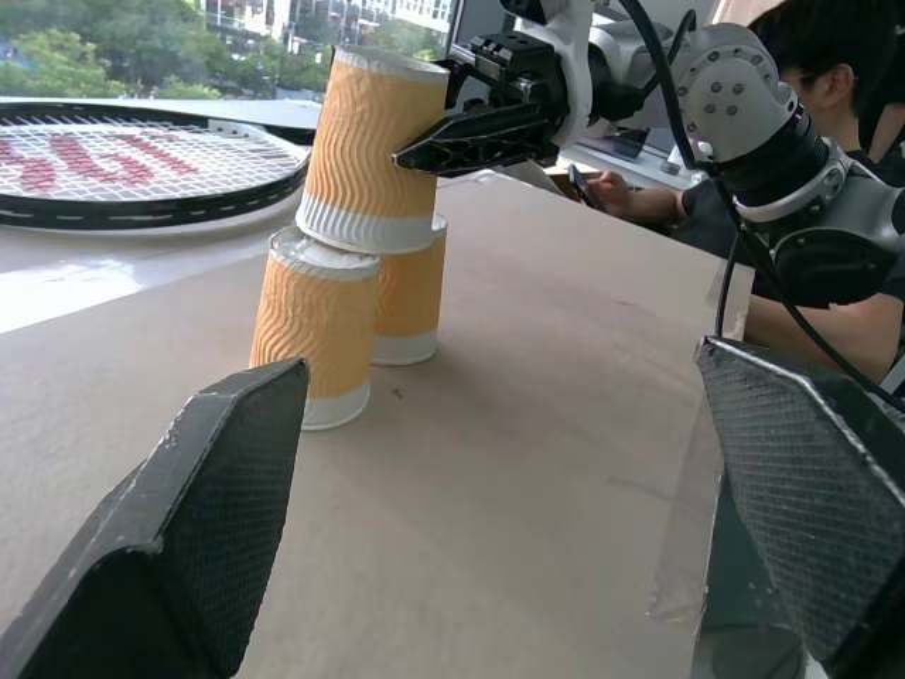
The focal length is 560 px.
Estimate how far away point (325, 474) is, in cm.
23.0
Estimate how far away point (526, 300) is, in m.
0.435
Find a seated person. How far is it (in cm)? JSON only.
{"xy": [836, 57], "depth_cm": 84.6}
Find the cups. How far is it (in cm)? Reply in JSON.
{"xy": [320, 326], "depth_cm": 23.7}
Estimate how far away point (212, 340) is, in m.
0.285
